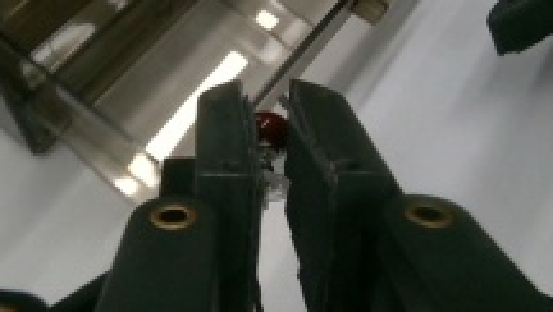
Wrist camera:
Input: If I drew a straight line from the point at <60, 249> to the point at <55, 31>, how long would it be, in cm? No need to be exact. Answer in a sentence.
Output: Measured in 3D, the distance from the point at <60, 249> to the point at <55, 31> is 8 cm.
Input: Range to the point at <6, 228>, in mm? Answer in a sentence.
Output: Along the camera's viewing axis, the point at <6, 228> is 190 mm out.
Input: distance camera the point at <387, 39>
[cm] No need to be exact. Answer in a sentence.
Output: Seen from the camera, the point at <387, 39> lies at a depth of 25 cm.
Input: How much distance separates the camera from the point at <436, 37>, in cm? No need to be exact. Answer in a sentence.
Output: The distance from the camera to the point at <436, 37> is 26 cm.
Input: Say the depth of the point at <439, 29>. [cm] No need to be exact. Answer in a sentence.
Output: The distance between the lens and the point at <439, 29> is 26 cm.
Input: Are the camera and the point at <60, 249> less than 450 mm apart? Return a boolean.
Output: True
